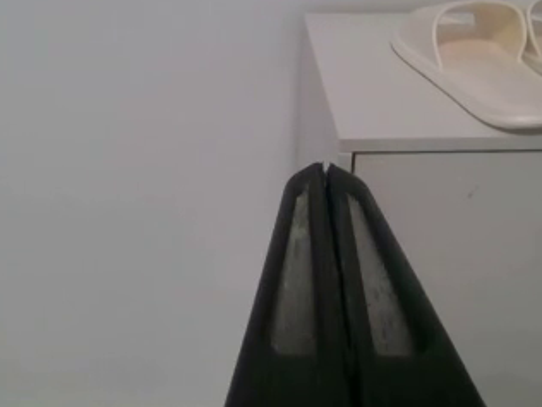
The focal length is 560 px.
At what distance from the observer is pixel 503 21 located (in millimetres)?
390

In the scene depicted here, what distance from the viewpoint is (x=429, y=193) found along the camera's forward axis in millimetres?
329

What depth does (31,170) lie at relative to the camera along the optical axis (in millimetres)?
594

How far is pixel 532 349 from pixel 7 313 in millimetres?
603

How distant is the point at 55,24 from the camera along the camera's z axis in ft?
1.684

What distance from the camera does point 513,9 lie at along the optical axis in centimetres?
38.2

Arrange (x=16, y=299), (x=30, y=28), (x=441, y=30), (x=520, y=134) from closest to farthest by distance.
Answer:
1. (x=520, y=134)
2. (x=441, y=30)
3. (x=30, y=28)
4. (x=16, y=299)

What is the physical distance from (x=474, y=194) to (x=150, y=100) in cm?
34.5

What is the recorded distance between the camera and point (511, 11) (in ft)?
1.258

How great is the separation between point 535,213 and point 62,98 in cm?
43.8

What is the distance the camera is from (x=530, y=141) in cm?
31.7

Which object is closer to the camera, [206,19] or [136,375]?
[206,19]

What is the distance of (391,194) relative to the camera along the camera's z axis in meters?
0.326

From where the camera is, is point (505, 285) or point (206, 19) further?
point (206, 19)

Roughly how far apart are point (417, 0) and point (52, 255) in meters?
0.486

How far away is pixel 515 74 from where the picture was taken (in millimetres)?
354

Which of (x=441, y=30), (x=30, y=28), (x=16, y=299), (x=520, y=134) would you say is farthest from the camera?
(x=16, y=299)

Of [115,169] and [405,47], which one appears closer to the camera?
[405,47]

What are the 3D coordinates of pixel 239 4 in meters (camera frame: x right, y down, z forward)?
(-0.029, -0.183, 0.514)

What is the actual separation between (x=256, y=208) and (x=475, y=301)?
300mm

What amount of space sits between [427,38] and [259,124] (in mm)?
235

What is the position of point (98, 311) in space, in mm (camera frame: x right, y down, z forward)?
(-219, 137, 711)

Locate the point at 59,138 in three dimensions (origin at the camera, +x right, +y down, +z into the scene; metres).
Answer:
(-0.217, -0.067, 0.576)
